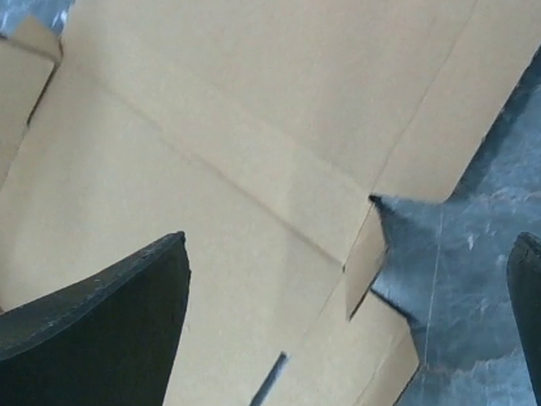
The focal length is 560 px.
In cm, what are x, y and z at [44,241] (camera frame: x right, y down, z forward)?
(-11.2, 1.9, 30.0)

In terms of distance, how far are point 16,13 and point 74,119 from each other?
89 millimetres

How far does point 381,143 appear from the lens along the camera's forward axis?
7.95 inches

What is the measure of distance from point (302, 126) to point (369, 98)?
0.098ft

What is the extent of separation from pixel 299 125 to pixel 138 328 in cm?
12.2

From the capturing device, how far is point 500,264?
179mm

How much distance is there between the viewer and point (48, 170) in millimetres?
300

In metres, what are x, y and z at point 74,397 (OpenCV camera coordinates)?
(-0.030, 0.031, 0.094)

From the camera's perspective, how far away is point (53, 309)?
0.325ft

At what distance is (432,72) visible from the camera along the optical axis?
0.627 feet

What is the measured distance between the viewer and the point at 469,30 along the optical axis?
18.3 cm

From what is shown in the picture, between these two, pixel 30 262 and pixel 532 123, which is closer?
pixel 532 123

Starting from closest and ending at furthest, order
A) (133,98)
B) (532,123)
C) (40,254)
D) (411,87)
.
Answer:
(532,123) → (411,87) → (133,98) → (40,254)

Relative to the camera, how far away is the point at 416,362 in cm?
19.3

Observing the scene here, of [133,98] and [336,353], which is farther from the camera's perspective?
[133,98]

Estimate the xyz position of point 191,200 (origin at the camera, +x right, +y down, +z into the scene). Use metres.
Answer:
(-0.033, -0.001, 0.249)

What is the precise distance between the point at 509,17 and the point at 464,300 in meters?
0.10

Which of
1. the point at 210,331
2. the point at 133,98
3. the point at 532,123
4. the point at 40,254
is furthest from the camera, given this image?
the point at 40,254

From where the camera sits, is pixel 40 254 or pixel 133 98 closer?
pixel 133 98

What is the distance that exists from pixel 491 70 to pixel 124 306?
0.456 ft

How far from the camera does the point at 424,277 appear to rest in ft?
0.63

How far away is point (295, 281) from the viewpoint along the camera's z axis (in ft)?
0.72
